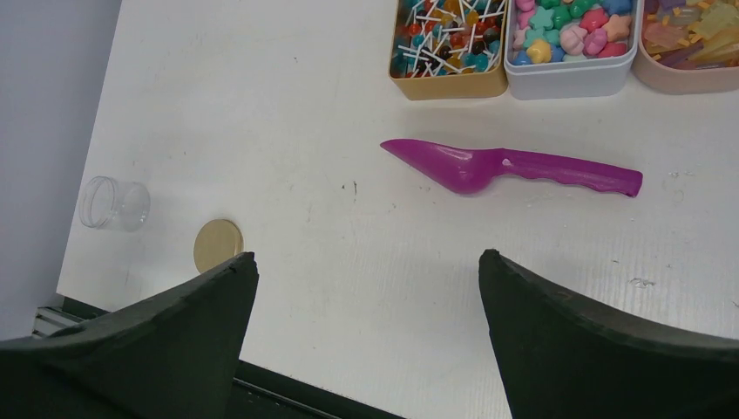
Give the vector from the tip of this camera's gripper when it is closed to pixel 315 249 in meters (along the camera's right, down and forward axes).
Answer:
(-0.065, 0.026, 0.306)

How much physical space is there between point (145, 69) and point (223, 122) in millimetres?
259

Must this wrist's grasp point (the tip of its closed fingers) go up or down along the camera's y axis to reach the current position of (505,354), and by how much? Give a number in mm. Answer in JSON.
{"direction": "down", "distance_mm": 28}

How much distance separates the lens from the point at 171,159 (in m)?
0.607

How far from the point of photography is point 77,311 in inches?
26.63

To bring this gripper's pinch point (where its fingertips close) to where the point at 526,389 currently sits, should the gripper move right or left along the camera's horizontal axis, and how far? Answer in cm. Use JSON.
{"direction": "right", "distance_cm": 4.5}

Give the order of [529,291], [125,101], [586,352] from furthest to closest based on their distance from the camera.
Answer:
[125,101]
[529,291]
[586,352]

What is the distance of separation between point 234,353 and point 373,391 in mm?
310

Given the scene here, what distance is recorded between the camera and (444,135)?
1.332 feet

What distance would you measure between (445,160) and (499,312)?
0.765 feet

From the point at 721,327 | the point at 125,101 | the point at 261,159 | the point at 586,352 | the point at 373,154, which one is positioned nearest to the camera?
the point at 586,352

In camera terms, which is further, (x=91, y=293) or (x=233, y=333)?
(x=91, y=293)

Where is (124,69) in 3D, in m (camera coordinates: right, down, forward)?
(-0.475, -0.276, 0.718)

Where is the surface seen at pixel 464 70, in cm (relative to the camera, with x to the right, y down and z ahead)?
(9.9, -15.0, 39.4)

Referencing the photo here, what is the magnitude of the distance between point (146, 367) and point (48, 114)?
2.876 feet

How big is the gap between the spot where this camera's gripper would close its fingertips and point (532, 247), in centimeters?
25.3

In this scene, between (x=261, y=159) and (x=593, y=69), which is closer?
(x=593, y=69)

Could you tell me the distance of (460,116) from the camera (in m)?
0.402

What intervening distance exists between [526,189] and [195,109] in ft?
1.685

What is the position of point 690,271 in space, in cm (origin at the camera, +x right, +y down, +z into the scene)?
(25.4, 4.7, 29.6)

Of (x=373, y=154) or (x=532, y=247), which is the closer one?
(x=532, y=247)

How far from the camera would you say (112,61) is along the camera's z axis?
29.30 inches

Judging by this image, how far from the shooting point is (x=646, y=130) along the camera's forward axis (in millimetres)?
325

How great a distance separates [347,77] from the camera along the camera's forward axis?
0.477 meters

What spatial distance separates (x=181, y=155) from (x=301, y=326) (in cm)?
34.8

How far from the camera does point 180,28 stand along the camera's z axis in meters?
0.656

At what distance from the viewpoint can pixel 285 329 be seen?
0.457 metres
